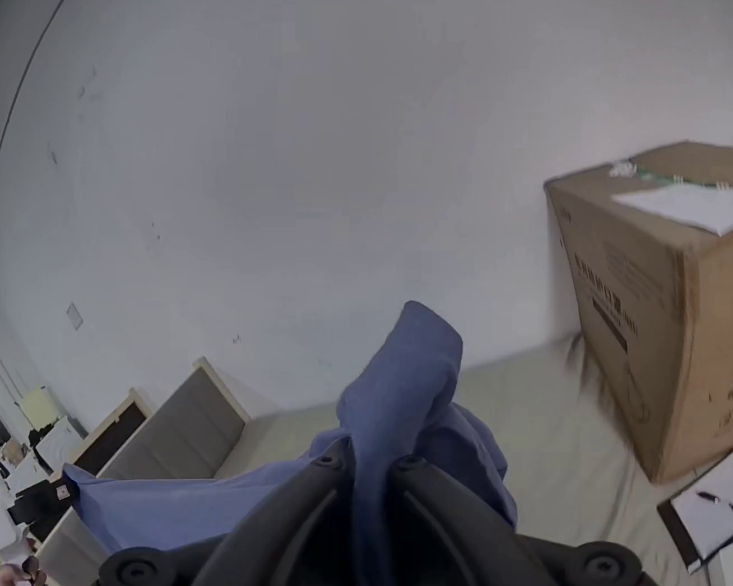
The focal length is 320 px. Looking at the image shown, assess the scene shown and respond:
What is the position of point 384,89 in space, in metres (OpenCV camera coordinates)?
(0.049, -0.571, 0.777)

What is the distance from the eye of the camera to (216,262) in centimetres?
113.5

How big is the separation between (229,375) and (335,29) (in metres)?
1.44

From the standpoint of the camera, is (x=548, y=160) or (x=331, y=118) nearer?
(x=548, y=160)

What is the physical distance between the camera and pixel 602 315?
0.64 m

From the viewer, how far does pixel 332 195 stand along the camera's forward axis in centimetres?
94.0

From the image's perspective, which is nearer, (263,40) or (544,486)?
(544,486)

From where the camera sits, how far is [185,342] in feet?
4.46

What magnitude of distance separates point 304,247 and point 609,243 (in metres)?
0.86

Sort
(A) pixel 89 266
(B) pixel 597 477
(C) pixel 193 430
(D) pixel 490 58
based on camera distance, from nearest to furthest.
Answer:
(B) pixel 597 477 < (D) pixel 490 58 < (C) pixel 193 430 < (A) pixel 89 266

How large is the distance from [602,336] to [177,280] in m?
1.53

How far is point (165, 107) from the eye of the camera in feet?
3.00

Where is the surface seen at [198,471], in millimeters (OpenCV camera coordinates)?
(-704, 735, 1067)

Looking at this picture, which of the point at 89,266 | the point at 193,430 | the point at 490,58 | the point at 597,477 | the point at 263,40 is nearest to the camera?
the point at 597,477

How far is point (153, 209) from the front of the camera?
1.10m

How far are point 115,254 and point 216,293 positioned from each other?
66.4 centimetres

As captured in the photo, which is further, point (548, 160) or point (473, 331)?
point (473, 331)

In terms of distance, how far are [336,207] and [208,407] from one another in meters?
1.04

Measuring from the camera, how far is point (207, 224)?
1.07m

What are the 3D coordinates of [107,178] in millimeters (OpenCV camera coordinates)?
(-1182, -545, 1091)

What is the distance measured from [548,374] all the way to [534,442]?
253 millimetres

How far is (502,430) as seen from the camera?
2.414 feet

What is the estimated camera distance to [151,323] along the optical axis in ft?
4.51
